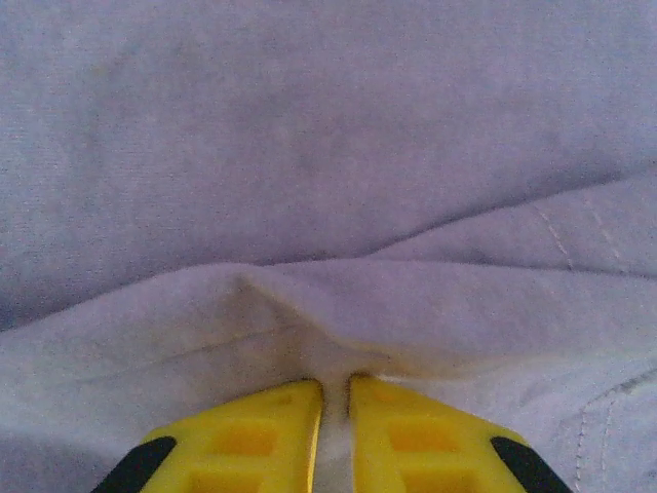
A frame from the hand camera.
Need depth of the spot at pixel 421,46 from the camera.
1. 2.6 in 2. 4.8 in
1
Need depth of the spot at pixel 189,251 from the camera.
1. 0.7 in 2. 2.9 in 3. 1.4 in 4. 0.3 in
2
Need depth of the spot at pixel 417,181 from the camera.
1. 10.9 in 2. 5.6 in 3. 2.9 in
3
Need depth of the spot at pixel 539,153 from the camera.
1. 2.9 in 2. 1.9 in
1
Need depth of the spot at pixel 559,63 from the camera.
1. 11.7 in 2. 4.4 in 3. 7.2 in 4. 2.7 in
4
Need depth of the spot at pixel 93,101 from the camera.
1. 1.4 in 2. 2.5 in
2
